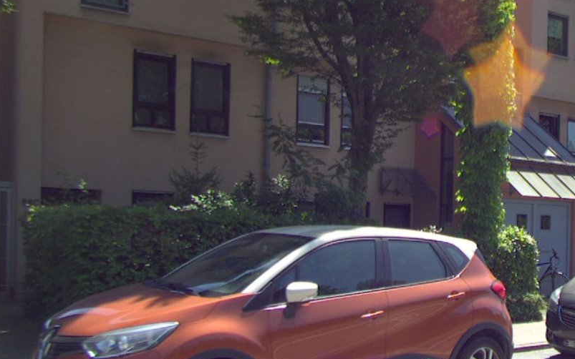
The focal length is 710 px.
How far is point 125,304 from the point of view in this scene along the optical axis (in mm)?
5016

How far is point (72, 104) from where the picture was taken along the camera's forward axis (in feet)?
46.8

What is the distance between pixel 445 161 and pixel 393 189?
1434mm

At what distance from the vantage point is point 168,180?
1492 centimetres

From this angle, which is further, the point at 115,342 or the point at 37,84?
the point at 37,84

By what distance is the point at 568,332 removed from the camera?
8.01 m

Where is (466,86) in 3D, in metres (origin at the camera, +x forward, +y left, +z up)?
(11.52, -2.95, 1.48)

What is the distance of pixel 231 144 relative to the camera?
1548 centimetres

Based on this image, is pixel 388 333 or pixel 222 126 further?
pixel 222 126

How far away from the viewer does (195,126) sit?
1546 centimetres

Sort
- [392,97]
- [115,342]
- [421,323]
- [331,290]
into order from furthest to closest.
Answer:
[392,97], [421,323], [331,290], [115,342]

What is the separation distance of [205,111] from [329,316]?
10566mm

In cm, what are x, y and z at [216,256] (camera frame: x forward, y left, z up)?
(590, 56, -60)

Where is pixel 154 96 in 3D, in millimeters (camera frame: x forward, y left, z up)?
(15254, 2629, 1609)

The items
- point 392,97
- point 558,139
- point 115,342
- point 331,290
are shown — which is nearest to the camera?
point 115,342

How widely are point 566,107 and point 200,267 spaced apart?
649 inches

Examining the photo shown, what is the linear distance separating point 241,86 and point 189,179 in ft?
12.1

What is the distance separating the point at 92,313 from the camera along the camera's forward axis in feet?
16.5

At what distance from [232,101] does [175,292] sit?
10684mm

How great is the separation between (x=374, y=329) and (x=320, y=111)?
1141 centimetres

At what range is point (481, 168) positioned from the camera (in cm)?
1151

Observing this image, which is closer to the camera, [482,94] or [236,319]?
[236,319]

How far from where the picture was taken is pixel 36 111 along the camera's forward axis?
45.1ft
